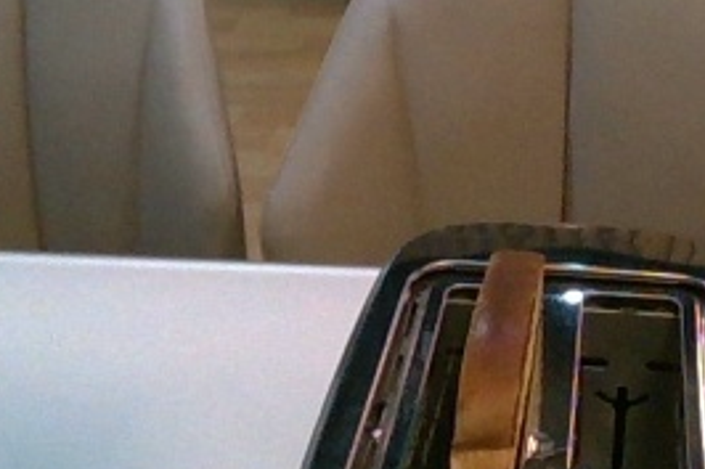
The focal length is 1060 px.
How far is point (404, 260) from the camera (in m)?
0.441
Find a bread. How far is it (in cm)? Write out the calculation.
Pixel: (491, 382)
Endpoints: (457, 405), (525, 416)
Size in pixels = √((525 - 457)² + (416 - 405)²) = 69 px
Actual size ≈ 2.1 cm
Distance from the camera = focal length · actual size / size in pixels = 1060 · 2.1 / 69 = 32.3 cm
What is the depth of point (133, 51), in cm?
92.8
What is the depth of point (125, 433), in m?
0.633
